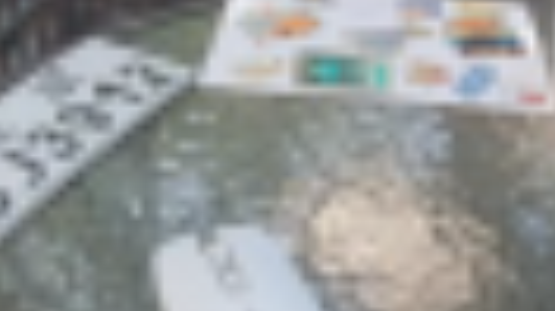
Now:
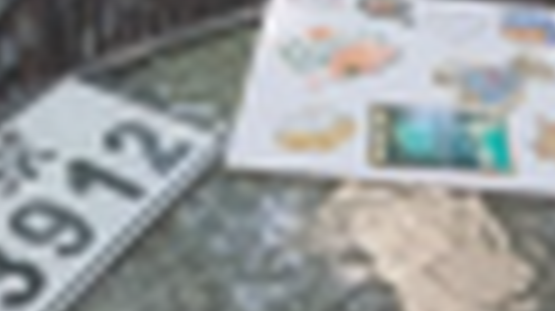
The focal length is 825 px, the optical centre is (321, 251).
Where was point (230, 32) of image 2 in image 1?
[201, 13]
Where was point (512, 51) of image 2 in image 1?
[402, 21]
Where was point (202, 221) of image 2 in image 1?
[181, 116]
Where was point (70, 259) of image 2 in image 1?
[96, 135]
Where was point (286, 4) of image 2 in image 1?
out of view
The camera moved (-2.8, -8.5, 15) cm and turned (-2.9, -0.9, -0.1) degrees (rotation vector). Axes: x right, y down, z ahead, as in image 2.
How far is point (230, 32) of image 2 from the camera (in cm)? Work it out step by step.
Same point in image 1: (201, 13)
Lens distortion: too large to triangulate
Depth ≈ 38.0 cm
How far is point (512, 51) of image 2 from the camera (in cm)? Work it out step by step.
Same point in image 1: (402, 21)
Lens distortion: too large to triangulate
Depth ≈ 37.6 cm
